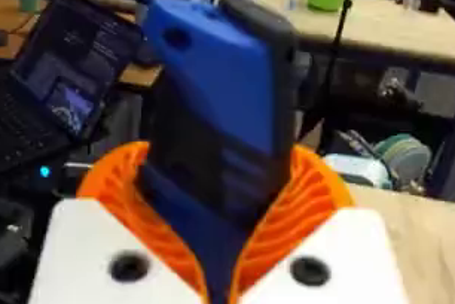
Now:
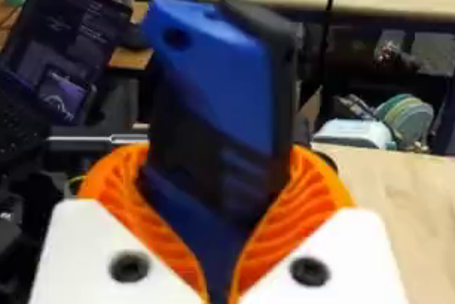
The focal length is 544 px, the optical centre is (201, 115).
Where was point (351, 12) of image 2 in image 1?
[358, 47]
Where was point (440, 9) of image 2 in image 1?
[446, 50]
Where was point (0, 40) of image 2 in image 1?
[13, 46]
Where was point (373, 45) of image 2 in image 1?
[378, 80]
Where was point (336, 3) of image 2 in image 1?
[344, 37]
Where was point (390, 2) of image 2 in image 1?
[397, 40]
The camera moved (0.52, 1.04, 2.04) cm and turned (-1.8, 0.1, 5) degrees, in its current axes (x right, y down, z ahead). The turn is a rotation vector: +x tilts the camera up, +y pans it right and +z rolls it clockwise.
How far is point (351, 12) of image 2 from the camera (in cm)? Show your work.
Same point in image 1: (358, 47)
Lens distortion: small
Without the rotation = (358, 47) rotated by (1.8, -0.1, -5) degrees = (350, 16)
Disparity in y = 16 - 12 = 4 px, too small to triangulate
Depth ≈ 211.7 cm
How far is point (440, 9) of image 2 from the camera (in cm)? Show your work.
Same point in image 1: (446, 50)
Lens distortion: small
Without the rotation = (446, 50) rotated by (1.8, -0.1, -5) degrees = (439, 11)
Disparity in y = 11 - 9 = 2 px, too small to triangulate
Depth ≈ 213.0 cm
